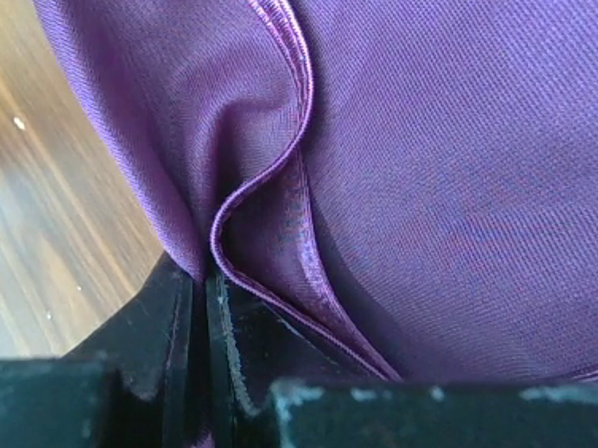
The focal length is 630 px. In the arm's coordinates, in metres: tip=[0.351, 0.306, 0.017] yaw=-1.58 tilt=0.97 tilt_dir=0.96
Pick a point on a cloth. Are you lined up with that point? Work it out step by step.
Cloth: at (377, 35)
Going straight down, the gripper lands at: (202, 255)
Offset right in the picture: about 0.043 m
Offset up in the picture: about 0.057 m
Picture right, in the arm's axes = (cos(yaw), sin(yaw)) = (cos(-1.58), sin(-1.58)) = (-0.009, -1.000)
Picture up, in the arm's axes = (-sin(yaw), cos(yaw)) = (1.000, -0.009)
Move = offset right * picture right + offset up * picture up = 0.043 * (-0.009, -1.000) + 0.057 * (1.000, -0.009) = (0.057, -0.044) m
Goal = tip + move = (0.351, 0.306) + (0.057, -0.044) = (0.408, 0.262) m
Distance to move = sqrt(0.057^2 + (-0.044)^2) = 0.072 m
Lined up (within 0.02 m)? 0.072 >= 0.02, so no
